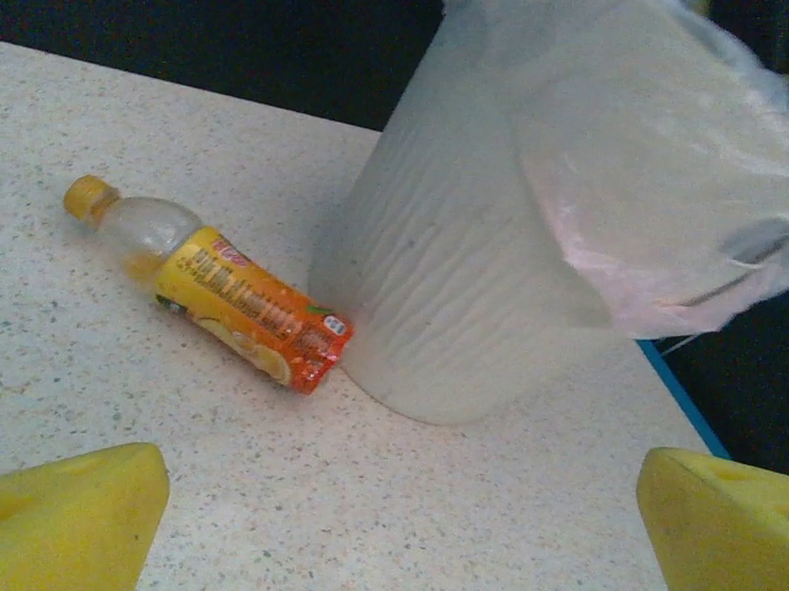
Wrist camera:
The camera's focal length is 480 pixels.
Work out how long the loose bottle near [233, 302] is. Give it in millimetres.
202 mm
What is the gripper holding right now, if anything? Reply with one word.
Nothing
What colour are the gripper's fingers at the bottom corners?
The gripper's fingers are yellow.
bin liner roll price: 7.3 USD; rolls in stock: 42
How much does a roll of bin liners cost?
7.3 USD
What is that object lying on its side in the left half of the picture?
It is a plastic drink bottle with a wrapped label.
